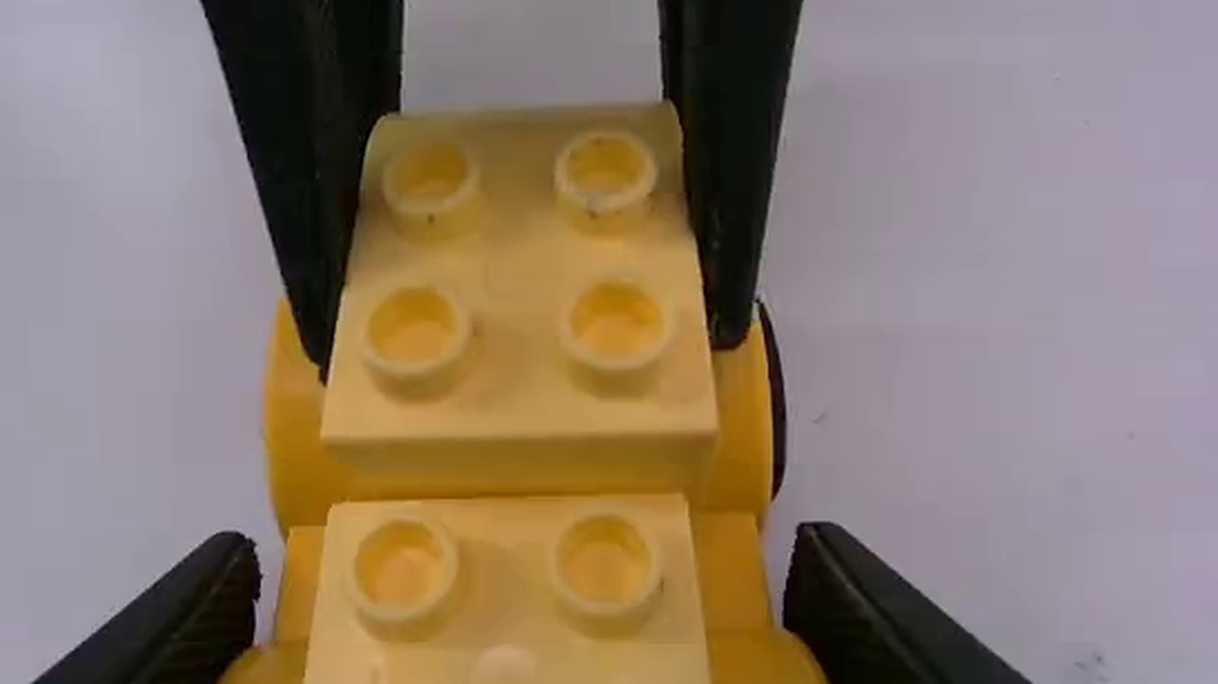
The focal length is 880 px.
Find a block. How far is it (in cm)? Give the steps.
Location: (506, 640)
Edges: (310, 639), (704, 639)
Size in the image = 704 - 310 = 394 px
Physical size ≈ 3.2 cm
Depth = focal length * physical size / size in the image = 880 * 3.2 / 394 = 7.1 cm
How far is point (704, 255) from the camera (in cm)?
8.2
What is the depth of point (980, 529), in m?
0.114
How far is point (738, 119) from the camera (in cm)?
7.5
